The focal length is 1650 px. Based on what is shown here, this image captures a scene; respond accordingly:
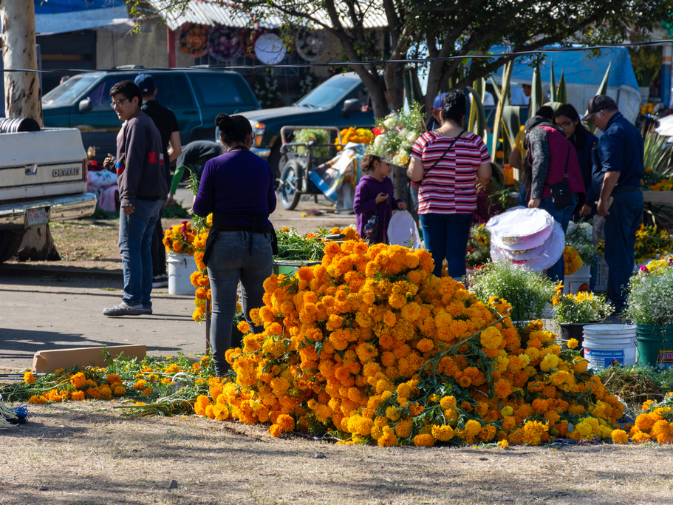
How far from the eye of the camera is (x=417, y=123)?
55.1 ft

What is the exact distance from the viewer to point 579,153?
15.5 meters

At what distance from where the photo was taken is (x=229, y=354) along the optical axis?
9.35 m

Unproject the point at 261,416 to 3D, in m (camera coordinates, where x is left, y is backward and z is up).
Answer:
(0.41, -8.98, -0.89)

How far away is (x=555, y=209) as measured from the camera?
568 inches

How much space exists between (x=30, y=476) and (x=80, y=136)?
12.5 m

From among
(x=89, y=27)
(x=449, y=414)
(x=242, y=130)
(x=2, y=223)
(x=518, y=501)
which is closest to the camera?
(x=518, y=501)

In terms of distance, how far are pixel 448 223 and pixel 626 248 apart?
181 centimetres

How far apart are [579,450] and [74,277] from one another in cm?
1159

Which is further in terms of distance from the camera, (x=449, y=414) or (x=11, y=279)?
(x=11, y=279)

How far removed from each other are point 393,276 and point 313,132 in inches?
774

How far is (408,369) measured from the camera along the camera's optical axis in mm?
8402

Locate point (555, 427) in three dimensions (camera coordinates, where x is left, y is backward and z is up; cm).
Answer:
(-111, -834, -88)

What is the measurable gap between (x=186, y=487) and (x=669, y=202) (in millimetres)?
11770

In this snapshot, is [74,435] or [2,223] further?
[2,223]

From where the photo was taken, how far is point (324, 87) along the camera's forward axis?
34.0 metres

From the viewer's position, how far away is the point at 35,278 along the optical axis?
18.6 m

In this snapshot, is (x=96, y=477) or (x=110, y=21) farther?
(x=110, y=21)

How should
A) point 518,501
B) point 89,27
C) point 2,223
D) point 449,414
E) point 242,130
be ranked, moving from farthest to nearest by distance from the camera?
point 89,27 → point 2,223 → point 242,130 → point 449,414 → point 518,501

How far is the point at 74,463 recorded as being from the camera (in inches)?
292

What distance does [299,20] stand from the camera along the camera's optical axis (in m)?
20.4

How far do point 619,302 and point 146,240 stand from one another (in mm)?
4160

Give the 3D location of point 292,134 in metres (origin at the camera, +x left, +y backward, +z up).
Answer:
(0.81, -30.71, 2.20)
